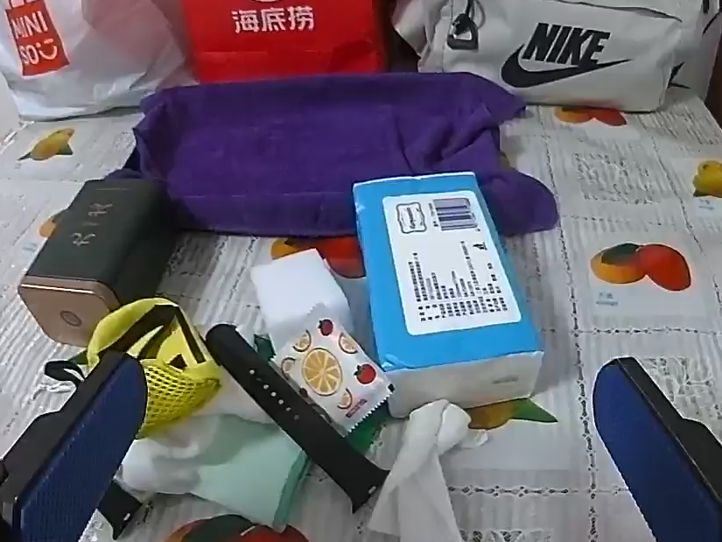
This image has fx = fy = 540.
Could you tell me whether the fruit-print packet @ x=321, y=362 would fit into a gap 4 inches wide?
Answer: yes
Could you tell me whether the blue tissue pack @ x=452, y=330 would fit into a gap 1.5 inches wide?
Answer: no
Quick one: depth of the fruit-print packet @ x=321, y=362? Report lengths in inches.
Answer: Maybe 11.3 inches.
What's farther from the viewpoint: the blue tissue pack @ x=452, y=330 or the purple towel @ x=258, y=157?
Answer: The purple towel is deeper.
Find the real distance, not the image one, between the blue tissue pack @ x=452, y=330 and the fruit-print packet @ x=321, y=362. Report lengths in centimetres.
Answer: Best guess: 7.3 centimetres.
